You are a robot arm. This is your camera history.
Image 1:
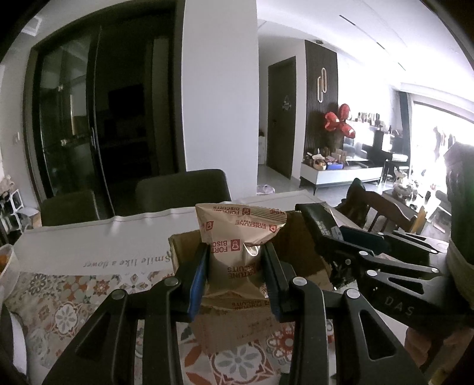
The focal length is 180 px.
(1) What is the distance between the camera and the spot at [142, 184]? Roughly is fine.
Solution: 612 millimeters.
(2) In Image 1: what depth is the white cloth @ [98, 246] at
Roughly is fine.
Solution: 434 millimeters.
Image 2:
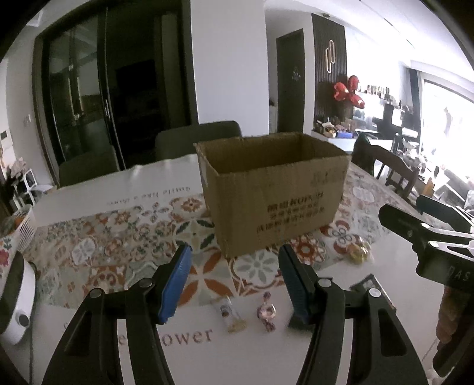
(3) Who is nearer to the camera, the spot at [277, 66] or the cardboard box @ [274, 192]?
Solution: The cardboard box @ [274, 192].
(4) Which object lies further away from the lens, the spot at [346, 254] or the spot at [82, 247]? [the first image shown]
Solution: The spot at [82, 247].
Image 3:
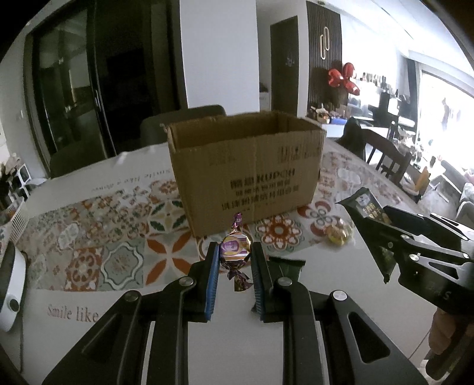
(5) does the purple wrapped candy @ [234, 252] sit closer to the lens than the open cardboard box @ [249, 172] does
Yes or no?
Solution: Yes.
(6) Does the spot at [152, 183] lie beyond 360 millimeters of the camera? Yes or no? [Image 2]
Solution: Yes.
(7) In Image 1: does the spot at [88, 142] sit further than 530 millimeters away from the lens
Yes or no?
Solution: Yes.
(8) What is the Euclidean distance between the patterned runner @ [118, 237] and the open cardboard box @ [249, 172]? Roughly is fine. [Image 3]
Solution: 266 millimeters.
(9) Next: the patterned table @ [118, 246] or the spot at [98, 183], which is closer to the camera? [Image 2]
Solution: The patterned table @ [118, 246].
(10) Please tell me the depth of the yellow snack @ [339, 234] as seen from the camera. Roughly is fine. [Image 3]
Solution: 254 millimeters.
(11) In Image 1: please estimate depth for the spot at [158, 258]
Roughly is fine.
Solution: 419 millimeters.
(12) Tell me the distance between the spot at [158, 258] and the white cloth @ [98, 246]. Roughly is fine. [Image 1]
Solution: 230 millimeters.
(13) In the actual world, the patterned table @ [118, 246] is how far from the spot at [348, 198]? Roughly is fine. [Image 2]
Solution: 554 millimeters.
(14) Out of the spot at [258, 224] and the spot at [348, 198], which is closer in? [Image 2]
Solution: The spot at [258, 224].
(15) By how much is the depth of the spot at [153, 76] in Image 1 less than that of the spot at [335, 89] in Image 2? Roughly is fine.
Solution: 912 millimeters.
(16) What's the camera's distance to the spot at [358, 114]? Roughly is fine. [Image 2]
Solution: 2291 millimeters.
